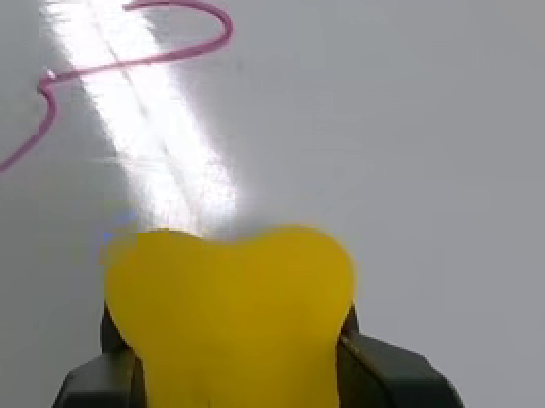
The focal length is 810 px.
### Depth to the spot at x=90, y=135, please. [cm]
13.1

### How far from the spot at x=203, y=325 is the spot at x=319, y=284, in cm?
1.6

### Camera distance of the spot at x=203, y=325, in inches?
3.7

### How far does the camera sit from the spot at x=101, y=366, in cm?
8.8

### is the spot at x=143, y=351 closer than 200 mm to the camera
Yes.

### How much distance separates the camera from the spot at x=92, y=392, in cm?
7.8

